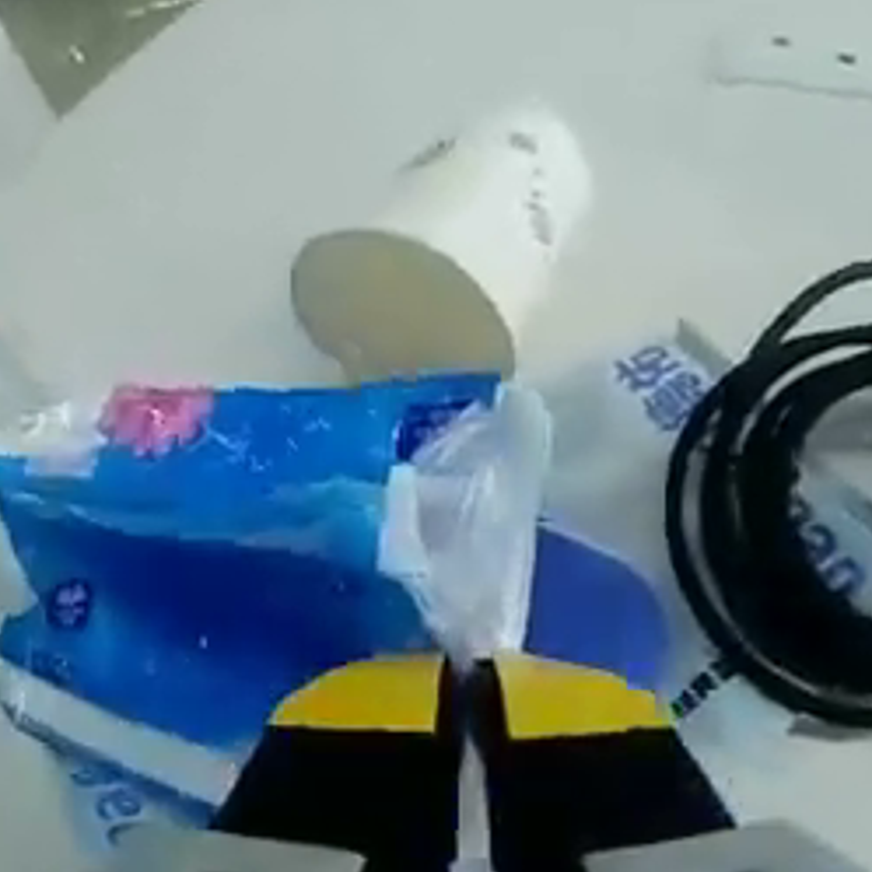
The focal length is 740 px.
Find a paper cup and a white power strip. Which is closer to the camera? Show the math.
Paper cup: pixel (432, 285), depth: about 17.8 cm
White power strip: pixel (821, 64), depth: about 29.1 cm
Depths: 17.8 < 29.1
Closer: paper cup
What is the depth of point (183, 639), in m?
0.132
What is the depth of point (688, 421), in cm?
17.6
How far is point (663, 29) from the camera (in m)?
0.338
